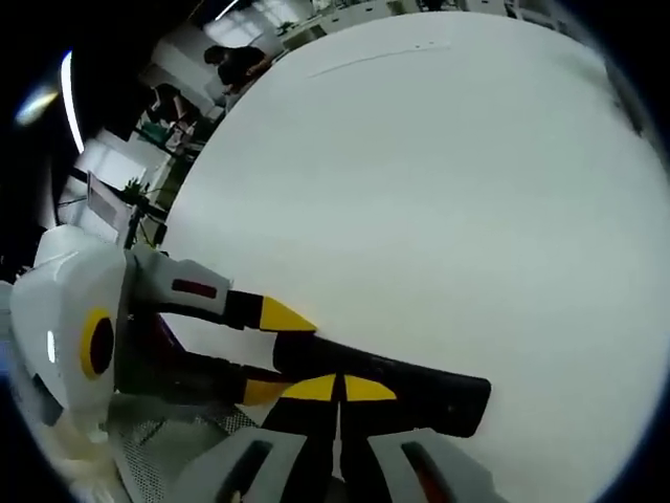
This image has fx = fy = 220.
Input: Who's closer to the camera, the point at (503, 139) or the point at (184, 253)? Answer in a sentence.
Output: Of the point at (503, 139) and the point at (184, 253), nearest the camera position is the point at (503, 139).
Input: Measure how far the remote @ (408, 388) and the point at (311, 203) are from each other. Answer in a sentence.
Output: The vector from the remote @ (408, 388) to the point at (311, 203) has a length of 175 mm.
Input: Which is further off, the remote @ (408, 388) or the point at (374, 400)? Answer in a sentence.
Output: Of the two, the remote @ (408, 388) and the point at (374, 400), the farther is the remote @ (408, 388).
Input: Which sits closer to the camera, the point at (473, 311) or the point at (311, 203), in this frame? Answer in a sentence.
Output: Of the point at (311, 203) and the point at (473, 311), the one nearer the lens is the point at (473, 311).
Input: Depth to the point at (198, 111), please. Answer in a sentence.
Output: Measured from the camera, the point at (198, 111) is 1463 mm away.
Input: How far into the scene is the point at (172, 191), counting from the camera? Answer in a sentence.
Output: The estimated depth of the point at (172, 191) from the camera is 1532 mm.
